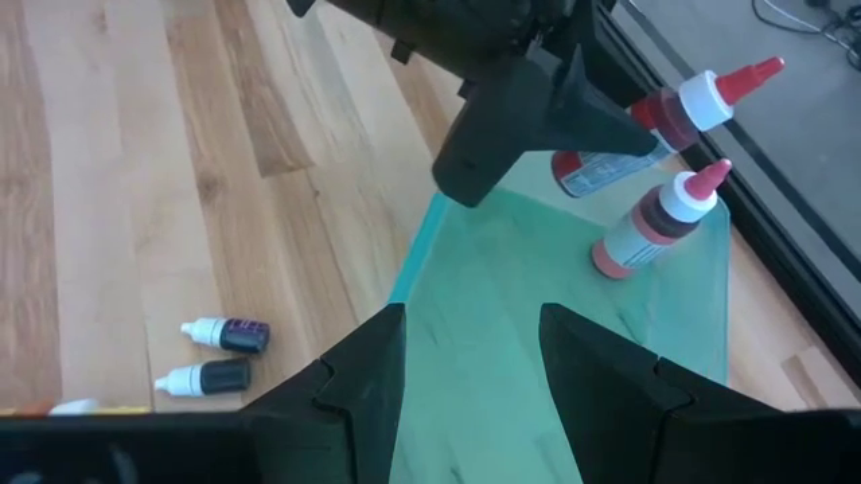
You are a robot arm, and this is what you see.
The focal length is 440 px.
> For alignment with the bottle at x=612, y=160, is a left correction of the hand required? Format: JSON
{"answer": false}
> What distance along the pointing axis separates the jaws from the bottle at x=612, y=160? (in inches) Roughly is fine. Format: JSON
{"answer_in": 6}
